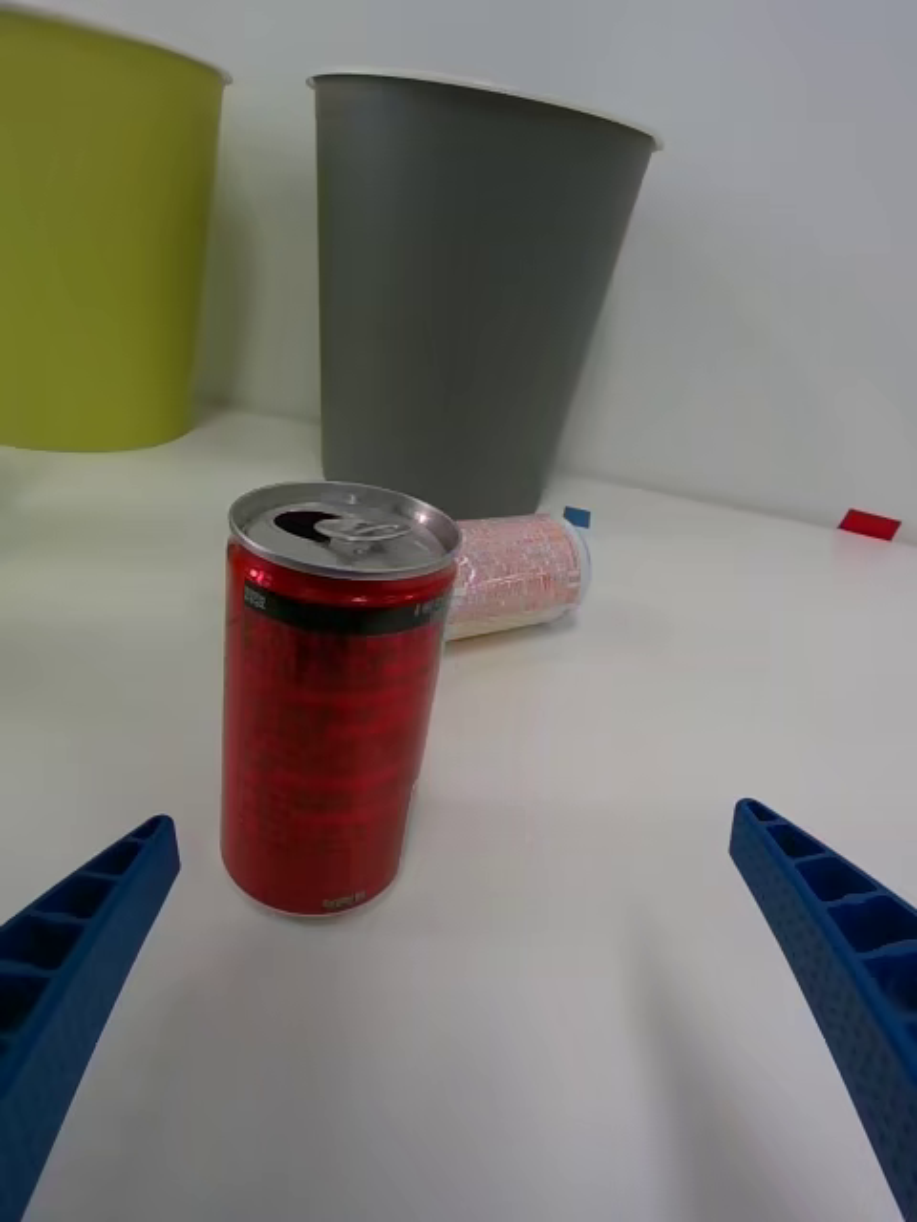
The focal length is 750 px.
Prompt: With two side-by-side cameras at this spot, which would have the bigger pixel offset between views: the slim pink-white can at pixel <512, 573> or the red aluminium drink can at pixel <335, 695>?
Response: The red aluminium drink can.

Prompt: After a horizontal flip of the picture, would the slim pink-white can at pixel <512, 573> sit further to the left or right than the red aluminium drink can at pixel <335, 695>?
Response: Left.

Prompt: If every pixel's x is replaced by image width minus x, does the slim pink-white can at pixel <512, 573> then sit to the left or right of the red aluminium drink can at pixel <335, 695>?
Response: Left.

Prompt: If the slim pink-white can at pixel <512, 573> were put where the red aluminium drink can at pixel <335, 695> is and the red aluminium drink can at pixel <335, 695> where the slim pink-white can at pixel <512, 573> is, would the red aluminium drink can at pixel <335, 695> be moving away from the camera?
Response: Yes.

